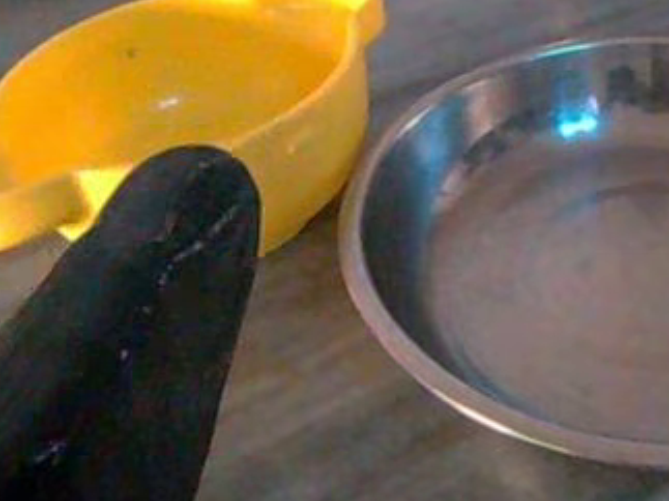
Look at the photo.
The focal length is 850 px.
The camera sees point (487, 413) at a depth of 6.5 in.
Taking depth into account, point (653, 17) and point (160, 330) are 11.9 in apart.
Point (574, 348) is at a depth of 8.1 in.
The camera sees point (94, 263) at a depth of 3.0 in.
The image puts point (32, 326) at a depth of 2.8 in.
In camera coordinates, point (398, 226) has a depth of 8.9 in.
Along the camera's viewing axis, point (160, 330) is 3.0 in out.
